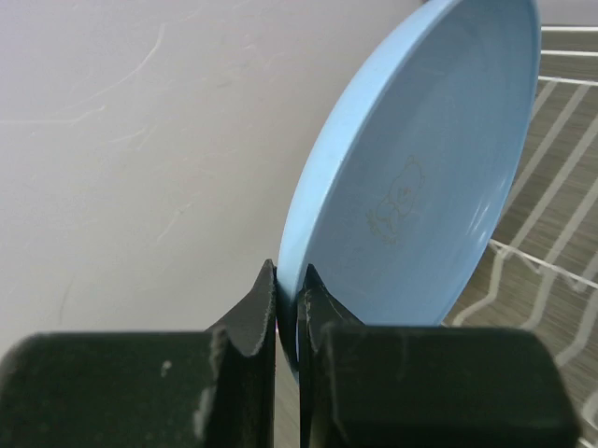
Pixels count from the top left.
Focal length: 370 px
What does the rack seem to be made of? It seems to be made of white-coated wire.
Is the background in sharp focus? No, the background looks soft and somewhat blurry.
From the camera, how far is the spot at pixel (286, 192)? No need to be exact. It's roughly 51 centimetres from the lens.
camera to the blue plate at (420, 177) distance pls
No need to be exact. I'd say 19 centimetres.
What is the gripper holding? It is holding a light blue plate by its edge.
